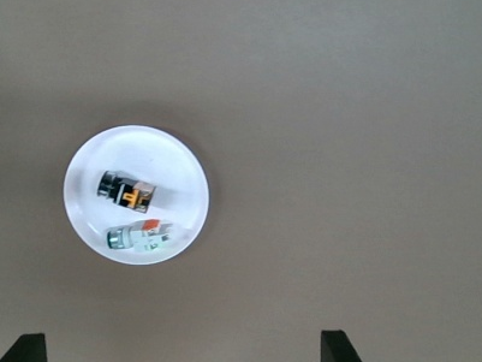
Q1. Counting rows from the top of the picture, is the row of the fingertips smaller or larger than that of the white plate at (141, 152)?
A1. larger

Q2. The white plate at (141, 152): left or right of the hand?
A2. left

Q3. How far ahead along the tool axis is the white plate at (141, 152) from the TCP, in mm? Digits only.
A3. 431

